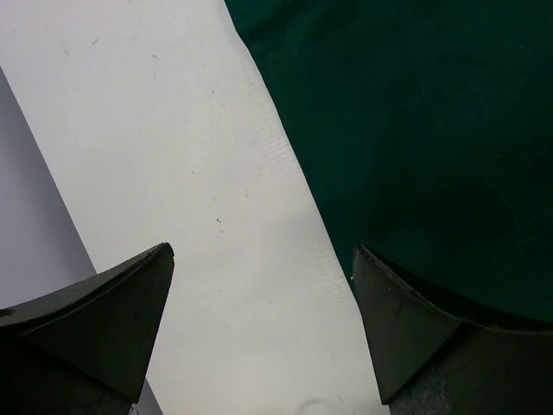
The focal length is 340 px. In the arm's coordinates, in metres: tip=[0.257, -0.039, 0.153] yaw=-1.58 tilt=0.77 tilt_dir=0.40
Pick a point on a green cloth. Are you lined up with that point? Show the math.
Green cloth: at (413, 104)
Spot straight below the gripper: (332, 202)
Gap right in the picture ≈ 0.055 m
Gap up in the picture ≈ 0.075 m
Picture right, in the arm's axes = (cos(yaw), sin(yaw)) = (cos(-1.58), sin(-1.58)) = (-0.009, -1.000)
Picture up, in the arm's axes = (-sin(yaw), cos(yaw)) = (1.000, -0.009)
Move = gap right * picture right + gap up * picture up = 0.055 * (-0.009, -1.000) + 0.075 * (1.000, -0.009) = (0.075, -0.056) m
Goal = tip + move = (0.257, -0.039) + (0.075, -0.056) = (0.332, -0.095) m
Length of the move = sqrt(0.075^2 + (-0.056)^2) = 0.094 m
Lined up (within 0.02 m)? 0.094 >= 0.02, so no
